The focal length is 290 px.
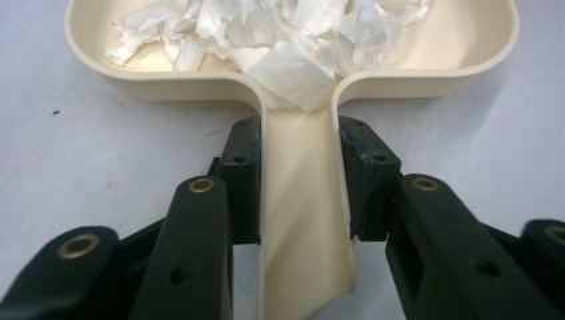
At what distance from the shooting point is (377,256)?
0.367 feet

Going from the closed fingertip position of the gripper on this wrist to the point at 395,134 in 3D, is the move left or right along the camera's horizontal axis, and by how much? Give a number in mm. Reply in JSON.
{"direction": "right", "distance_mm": 45}

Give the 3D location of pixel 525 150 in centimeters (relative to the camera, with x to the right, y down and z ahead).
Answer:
(10.6, -0.5, 12.5)

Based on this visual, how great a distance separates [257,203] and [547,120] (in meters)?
0.138

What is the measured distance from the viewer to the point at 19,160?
126mm

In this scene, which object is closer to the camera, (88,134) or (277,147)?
(277,147)

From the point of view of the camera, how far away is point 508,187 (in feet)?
0.398

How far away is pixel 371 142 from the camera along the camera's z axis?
0.272 ft

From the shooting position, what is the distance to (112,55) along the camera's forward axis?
111 mm

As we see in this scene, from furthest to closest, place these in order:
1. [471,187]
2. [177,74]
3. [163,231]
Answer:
[471,187] > [177,74] > [163,231]

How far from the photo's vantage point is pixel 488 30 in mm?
110

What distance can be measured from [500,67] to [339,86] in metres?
0.095

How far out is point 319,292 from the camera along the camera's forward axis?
0.089 metres

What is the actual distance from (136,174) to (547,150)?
0.585 feet

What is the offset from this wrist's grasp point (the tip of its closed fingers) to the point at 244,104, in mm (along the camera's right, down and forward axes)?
(-22, -20, 22)

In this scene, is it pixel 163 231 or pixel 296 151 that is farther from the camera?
pixel 296 151

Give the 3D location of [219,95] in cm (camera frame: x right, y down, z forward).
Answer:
(-2.2, -2.2, 10.0)

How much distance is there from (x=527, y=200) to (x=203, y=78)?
0.137 meters

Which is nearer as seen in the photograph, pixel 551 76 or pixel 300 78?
pixel 300 78

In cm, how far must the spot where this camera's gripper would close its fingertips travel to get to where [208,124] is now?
4.5

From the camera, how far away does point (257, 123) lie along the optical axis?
9.5cm

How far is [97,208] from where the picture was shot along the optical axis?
0.121m

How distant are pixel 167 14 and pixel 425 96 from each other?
10.5cm

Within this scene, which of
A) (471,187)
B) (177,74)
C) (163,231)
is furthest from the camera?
(471,187)

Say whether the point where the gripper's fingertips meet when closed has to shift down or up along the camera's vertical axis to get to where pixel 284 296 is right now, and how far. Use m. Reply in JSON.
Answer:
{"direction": "down", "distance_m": 0.046}

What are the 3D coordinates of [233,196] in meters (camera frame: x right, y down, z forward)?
(-0.013, 0.009, 0.075)
